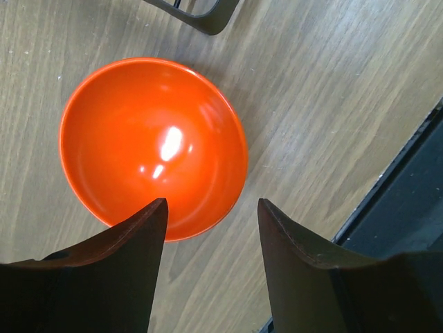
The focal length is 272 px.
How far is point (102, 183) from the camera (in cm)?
18.4
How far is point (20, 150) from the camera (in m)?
0.223
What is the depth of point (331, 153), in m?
0.208
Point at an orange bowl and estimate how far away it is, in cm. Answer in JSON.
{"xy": [152, 146], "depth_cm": 19.8}
